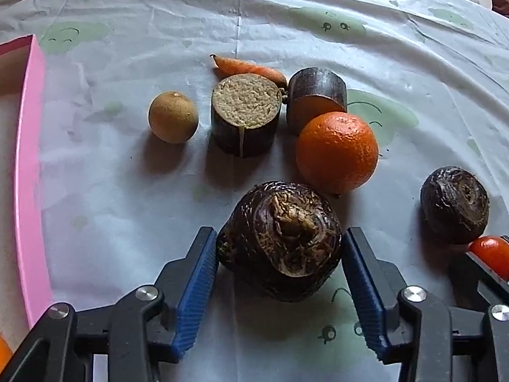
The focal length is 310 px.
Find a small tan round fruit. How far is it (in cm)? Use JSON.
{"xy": [173, 115], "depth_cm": 14.3}
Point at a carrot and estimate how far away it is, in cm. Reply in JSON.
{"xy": [229, 67], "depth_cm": 18.5}
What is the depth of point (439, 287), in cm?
12.9
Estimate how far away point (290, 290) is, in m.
0.105
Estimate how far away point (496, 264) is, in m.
0.117
